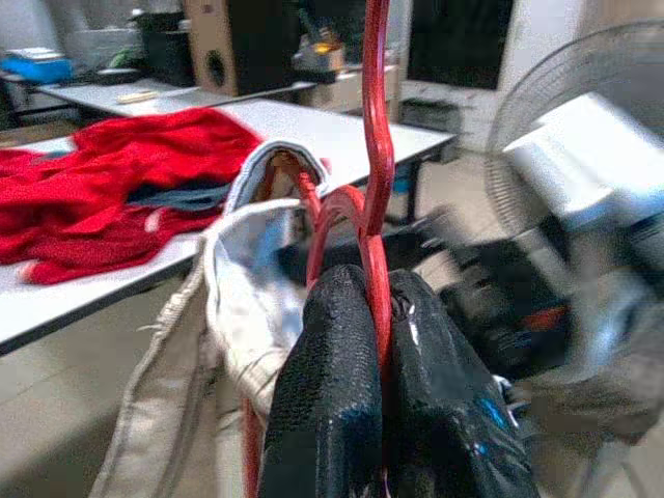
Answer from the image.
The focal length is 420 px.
Let me know the depth of the spot at column 5, row 324. (in cm) Digits only.
43.1

I need to know: is the spot at column 348, row 281 nearer the camera than the spot at column 94, row 141 is? True or false?
true

please estimate depth for the spot at column 442, row 321
(in cm) Digits only.
7.0

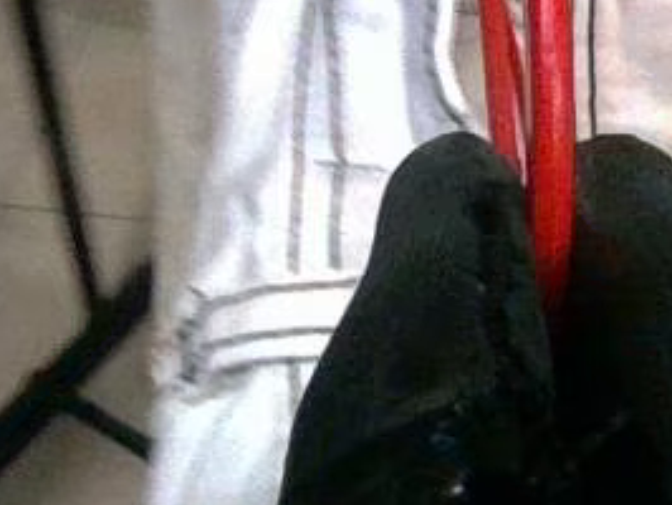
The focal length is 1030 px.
Let me know the depth of the spot at column 642, row 390. (in cm) Digits only.
6.5

I need to know: is the spot at column 354, row 61 nearer the camera than the spot at column 622, row 178 is? True or false?
false

please estimate depth for the spot at column 324, row 195
(in cm) Digits only.
13.6

